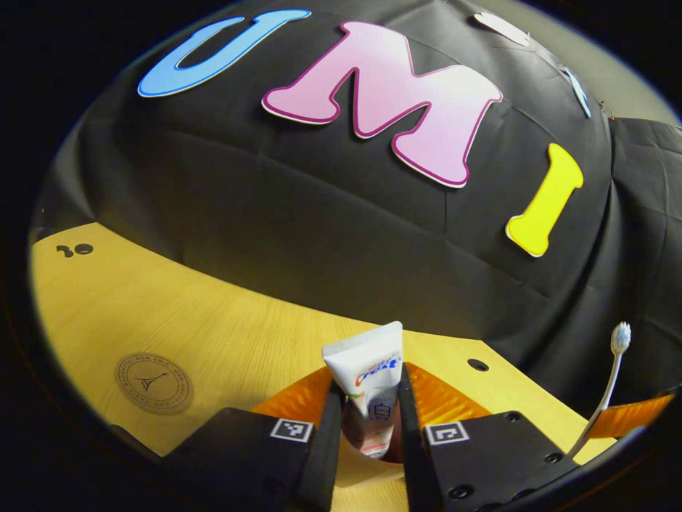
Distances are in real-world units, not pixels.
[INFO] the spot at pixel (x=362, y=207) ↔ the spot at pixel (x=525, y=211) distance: 34 centimetres.
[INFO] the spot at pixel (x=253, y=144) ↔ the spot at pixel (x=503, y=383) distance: 65 centimetres.
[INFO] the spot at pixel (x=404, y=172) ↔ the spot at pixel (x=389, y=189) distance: 4 centimetres.
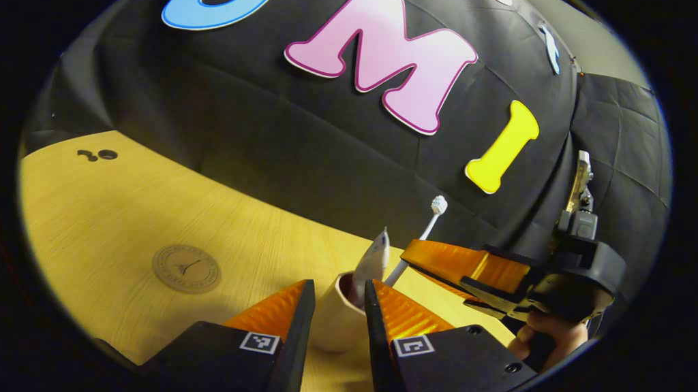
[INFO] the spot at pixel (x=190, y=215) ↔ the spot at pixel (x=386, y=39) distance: 52 centimetres.
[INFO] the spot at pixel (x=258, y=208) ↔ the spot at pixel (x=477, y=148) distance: 55 centimetres.
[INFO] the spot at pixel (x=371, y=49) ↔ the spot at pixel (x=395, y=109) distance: 15 centimetres.
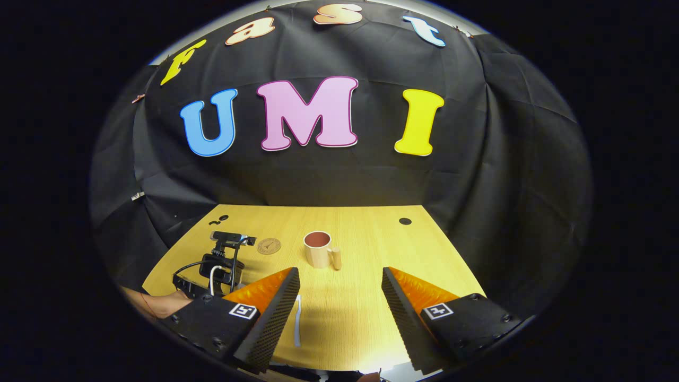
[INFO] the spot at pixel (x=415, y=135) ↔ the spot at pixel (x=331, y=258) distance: 58 centimetres.
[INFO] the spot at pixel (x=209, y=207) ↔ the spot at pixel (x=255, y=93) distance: 75 centimetres.
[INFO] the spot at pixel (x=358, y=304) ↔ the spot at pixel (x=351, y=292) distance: 5 centimetres.
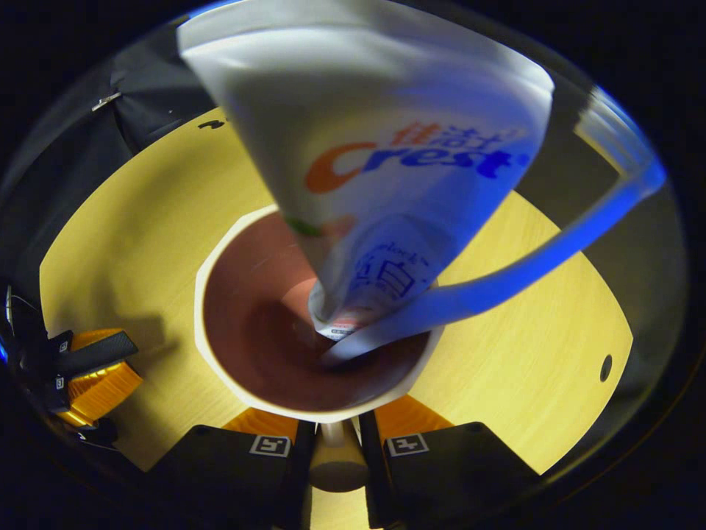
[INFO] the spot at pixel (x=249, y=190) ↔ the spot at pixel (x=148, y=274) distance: 17 centimetres.
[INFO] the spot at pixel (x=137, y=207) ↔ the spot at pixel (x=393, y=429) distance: 42 centimetres.
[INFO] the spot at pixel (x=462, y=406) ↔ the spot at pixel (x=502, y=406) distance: 5 centimetres.
